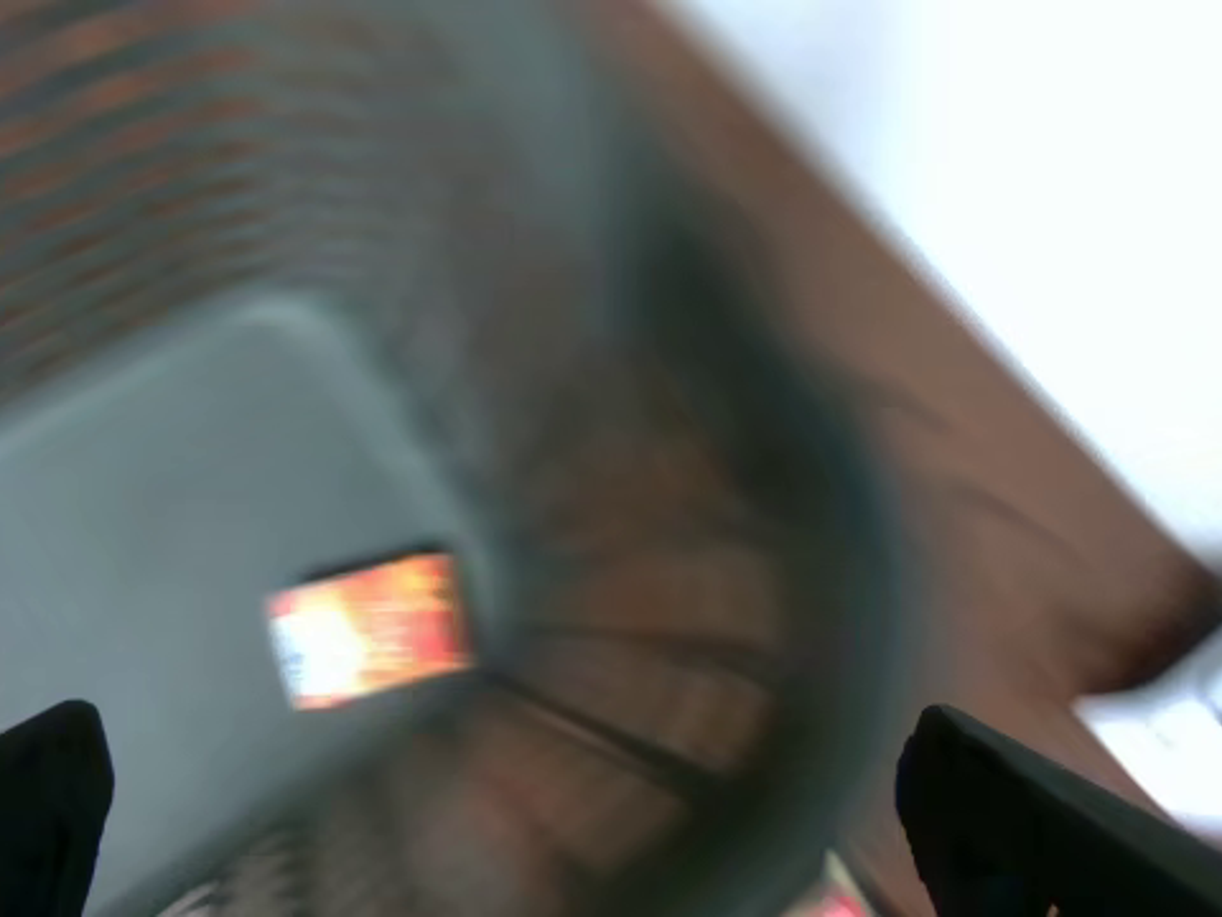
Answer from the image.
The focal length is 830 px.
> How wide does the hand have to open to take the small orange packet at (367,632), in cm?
Roughly 5.8 centimetres
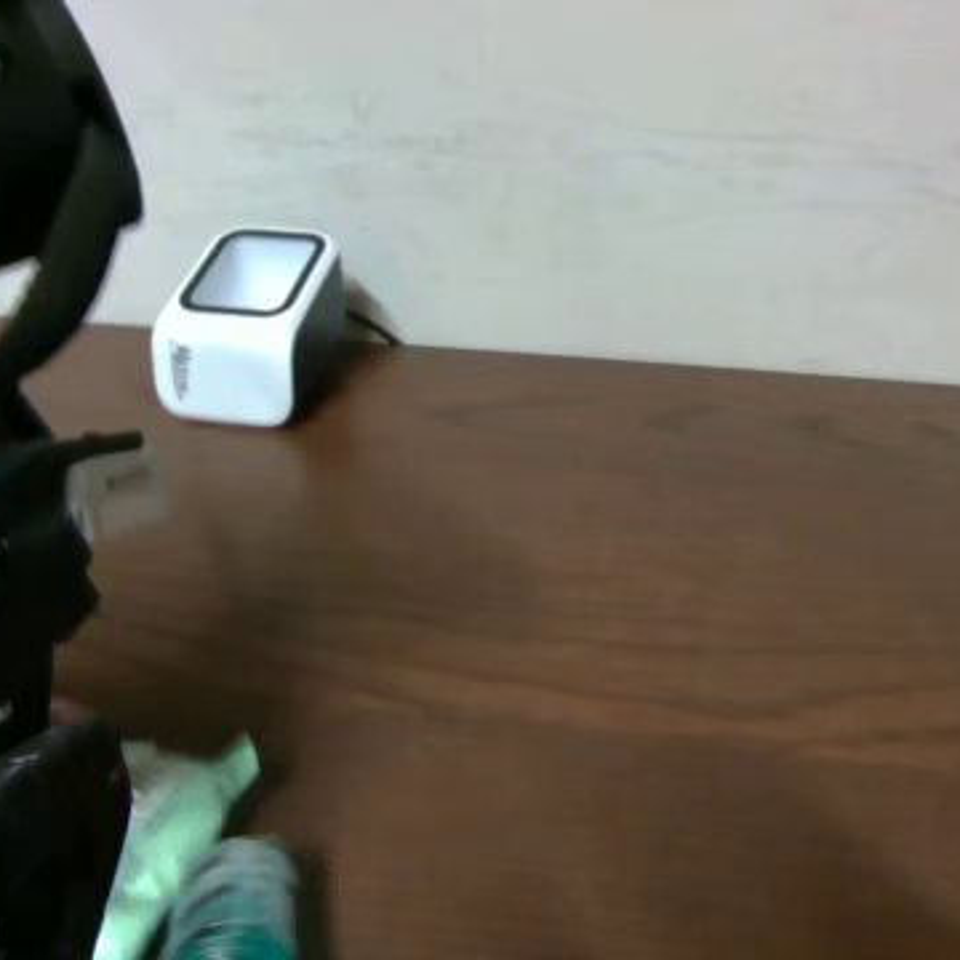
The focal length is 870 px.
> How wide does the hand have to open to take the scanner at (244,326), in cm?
Roughly 11.3 centimetres
